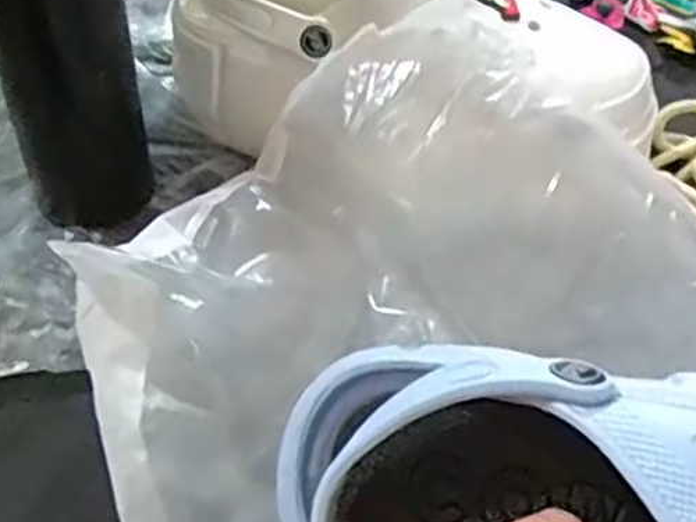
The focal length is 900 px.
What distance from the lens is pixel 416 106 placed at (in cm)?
38.8

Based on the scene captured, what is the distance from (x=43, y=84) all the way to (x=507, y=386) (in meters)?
0.25

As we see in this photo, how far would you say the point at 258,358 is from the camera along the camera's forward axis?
38.4cm

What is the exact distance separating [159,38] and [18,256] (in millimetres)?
169

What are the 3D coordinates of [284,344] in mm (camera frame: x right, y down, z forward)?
(-28, 36, 395)

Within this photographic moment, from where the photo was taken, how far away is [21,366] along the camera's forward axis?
0.39 m

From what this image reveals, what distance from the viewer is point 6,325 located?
0.39m

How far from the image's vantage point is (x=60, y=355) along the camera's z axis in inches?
15.43

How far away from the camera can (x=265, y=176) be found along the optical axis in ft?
1.45

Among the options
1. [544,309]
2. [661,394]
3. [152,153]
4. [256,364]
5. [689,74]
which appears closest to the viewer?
[661,394]

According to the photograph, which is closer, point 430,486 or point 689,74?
point 430,486

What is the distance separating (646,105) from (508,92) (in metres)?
0.08

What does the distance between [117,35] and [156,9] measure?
6.16 inches

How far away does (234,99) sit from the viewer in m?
0.47

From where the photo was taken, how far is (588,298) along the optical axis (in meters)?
0.42

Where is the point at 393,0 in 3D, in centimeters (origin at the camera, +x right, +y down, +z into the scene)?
(2.1, -12.3, 42.4)

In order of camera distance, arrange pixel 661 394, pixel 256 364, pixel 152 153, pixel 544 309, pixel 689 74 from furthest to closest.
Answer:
pixel 689 74 → pixel 152 153 → pixel 544 309 → pixel 256 364 → pixel 661 394

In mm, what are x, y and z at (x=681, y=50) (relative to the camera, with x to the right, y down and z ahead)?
(199, -127, 558)

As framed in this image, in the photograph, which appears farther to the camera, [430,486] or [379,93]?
[379,93]

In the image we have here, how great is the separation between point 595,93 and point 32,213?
0.28m

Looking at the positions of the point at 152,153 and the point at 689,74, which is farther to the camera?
the point at 689,74

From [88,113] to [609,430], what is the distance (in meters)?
0.28

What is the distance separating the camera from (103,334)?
33.6cm
